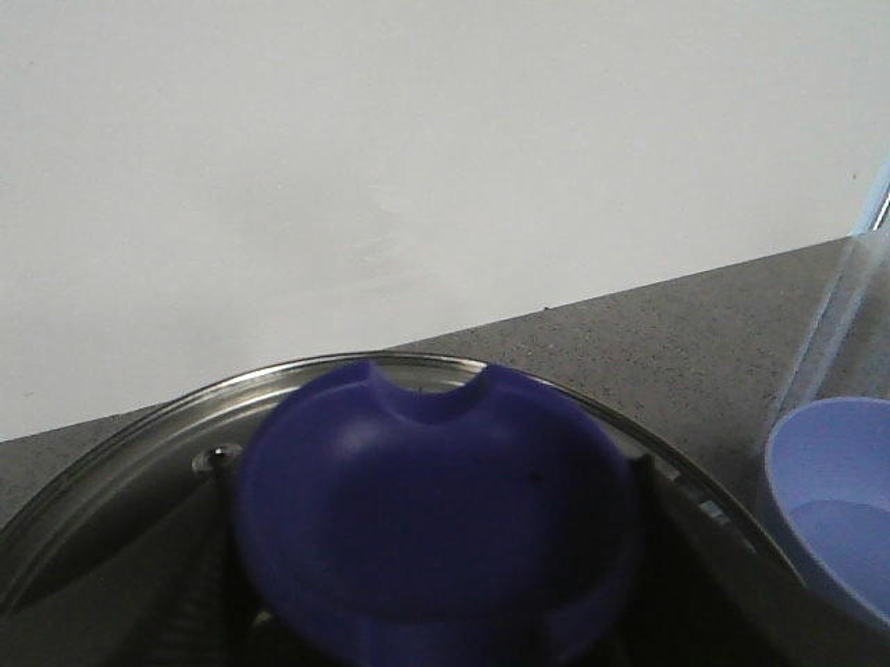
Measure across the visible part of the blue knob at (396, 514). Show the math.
Physical size: about 5.9 cm
Edges: (235, 514), (637, 514)
Size in pixels = 637 - 235 = 402 px
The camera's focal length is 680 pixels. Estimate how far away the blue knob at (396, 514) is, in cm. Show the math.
Distance = focal length * physical size / size in pixels = 680 * 5.9 / 402 = 10.0 cm
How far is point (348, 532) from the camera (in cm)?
10.4
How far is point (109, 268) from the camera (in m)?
0.336
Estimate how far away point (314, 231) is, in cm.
38.1
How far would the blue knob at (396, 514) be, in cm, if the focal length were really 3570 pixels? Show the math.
Distance = focal length * physical size / size in pixels = 3570 * 5.9 / 402 = 52.4 cm
